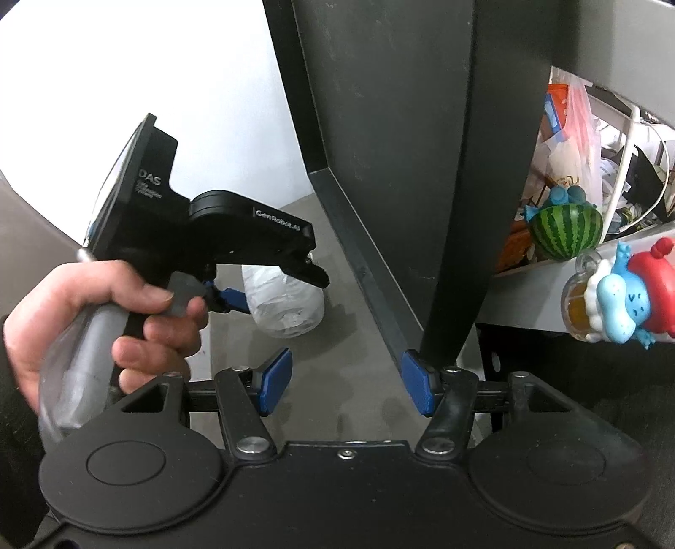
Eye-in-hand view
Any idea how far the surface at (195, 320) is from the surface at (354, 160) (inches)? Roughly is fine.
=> 8 inches
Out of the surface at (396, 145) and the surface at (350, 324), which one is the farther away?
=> the surface at (350, 324)
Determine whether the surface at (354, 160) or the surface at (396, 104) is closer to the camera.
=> the surface at (396, 104)
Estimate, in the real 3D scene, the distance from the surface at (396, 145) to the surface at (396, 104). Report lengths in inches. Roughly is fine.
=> 1 inch
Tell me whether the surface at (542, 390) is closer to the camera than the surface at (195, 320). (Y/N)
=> Y
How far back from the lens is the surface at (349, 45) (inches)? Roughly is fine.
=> 6 inches
